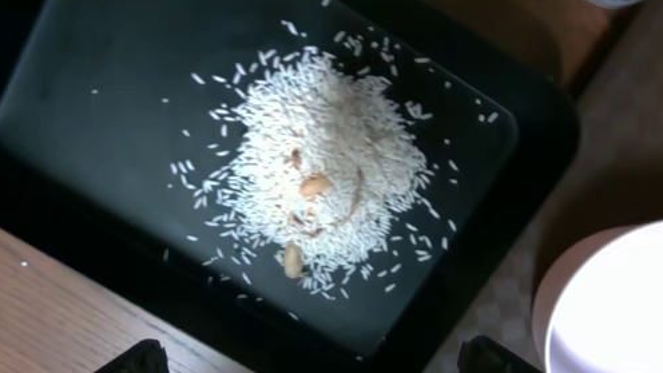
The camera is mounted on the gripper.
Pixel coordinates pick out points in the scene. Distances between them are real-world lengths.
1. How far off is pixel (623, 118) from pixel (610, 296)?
About 9.7 centimeters.
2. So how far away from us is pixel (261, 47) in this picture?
About 22.4 centimeters.
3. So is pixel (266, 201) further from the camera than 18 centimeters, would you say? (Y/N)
Y.
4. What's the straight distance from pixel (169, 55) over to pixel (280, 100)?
About 6.2 centimeters.
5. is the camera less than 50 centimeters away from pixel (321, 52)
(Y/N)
Y.
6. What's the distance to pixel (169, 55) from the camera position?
About 22.4 centimeters.
